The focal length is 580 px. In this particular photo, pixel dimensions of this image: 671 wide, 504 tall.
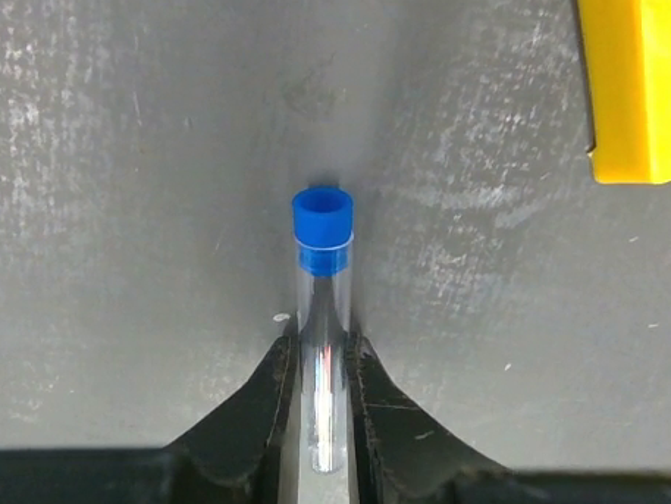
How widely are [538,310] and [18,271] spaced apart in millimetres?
128

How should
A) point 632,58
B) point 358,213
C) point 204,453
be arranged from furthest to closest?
point 358,213
point 632,58
point 204,453

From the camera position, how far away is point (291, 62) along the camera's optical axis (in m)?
0.11

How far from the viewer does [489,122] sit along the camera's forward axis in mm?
122

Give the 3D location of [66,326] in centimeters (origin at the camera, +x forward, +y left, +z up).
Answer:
(14.2, 6.8, -1.9)

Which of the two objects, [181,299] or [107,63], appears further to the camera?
[181,299]

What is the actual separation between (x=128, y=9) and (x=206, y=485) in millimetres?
96

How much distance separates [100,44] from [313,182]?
0.05 meters

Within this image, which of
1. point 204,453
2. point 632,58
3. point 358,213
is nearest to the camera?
point 204,453

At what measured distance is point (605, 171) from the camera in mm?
126

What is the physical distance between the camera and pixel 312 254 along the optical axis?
0.13m

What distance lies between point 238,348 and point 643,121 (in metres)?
0.10

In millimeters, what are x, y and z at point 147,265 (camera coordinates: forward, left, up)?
(135, 45, -3)

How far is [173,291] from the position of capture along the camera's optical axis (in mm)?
139

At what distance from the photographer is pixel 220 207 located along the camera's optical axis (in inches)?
5.06

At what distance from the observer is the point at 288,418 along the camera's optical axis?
9.4 centimetres

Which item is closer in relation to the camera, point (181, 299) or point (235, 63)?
point (235, 63)

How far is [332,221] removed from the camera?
0.397 feet

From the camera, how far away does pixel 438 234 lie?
0.14 metres

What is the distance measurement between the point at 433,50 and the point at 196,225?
2.48 inches

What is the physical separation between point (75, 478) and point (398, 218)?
106 millimetres

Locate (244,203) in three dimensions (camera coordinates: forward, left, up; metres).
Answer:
(0.128, 0.020, 0.011)

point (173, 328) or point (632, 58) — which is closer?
point (632, 58)
